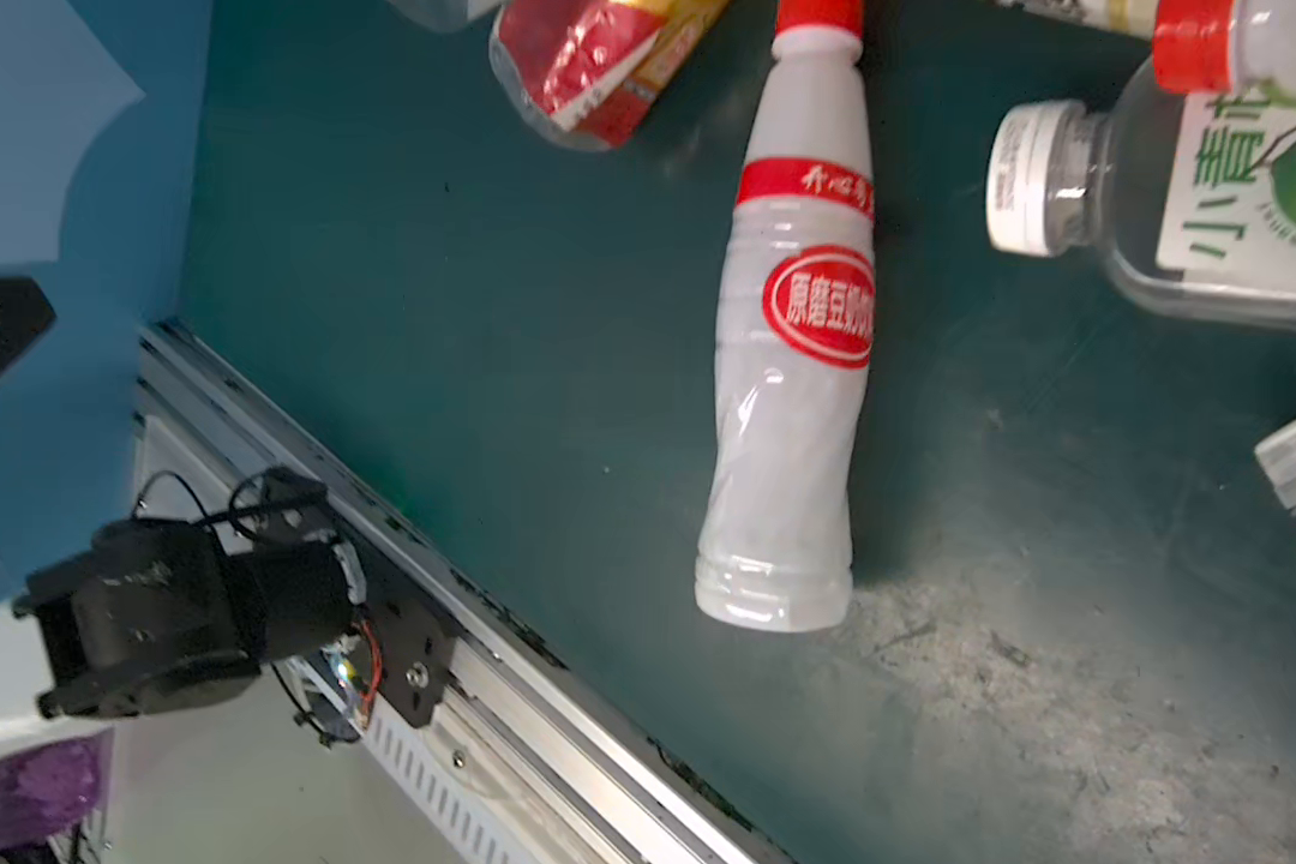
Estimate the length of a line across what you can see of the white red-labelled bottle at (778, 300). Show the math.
Actual size ≈ 5.2 cm
Edge pixels: (720, 296), (873, 309)
Apparent size = √((873 - 720)² + (309 - 296)²) = 154 px
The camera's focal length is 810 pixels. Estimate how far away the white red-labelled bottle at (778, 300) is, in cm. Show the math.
Depth = focal length · actual size / apparent size = 810 · 5.2 / 154 = 27.4 cm
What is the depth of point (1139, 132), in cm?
21.1
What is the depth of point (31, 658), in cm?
36.0
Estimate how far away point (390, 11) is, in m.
0.449
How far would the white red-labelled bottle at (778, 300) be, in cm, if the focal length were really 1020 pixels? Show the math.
Depth = focal length · actual size / apparent size = 1020 · 5.2 / 154 = 34.4 cm
